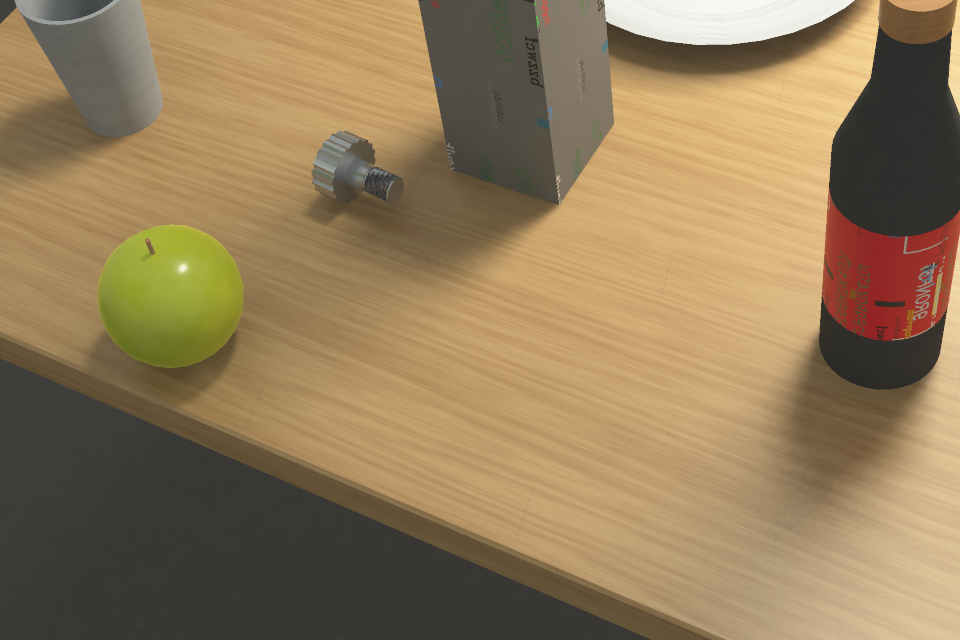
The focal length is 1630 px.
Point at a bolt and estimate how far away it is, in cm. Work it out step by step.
Pixel: (352, 170)
Edge pixels: (317, 154), (401, 194)
Size in pixels = sqrt((401 - 317)^2 + (194 - 154)^2) = 93 px
True size ≈ 5.2 cm
Depth = focal length * true size / size in pixels = 1630 * 5.2 / 93 = 91.1 cm
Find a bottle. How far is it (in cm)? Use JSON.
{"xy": [894, 206], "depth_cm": 70.3}
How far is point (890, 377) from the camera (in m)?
0.798
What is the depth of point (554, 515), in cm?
78.5
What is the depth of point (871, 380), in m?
0.803
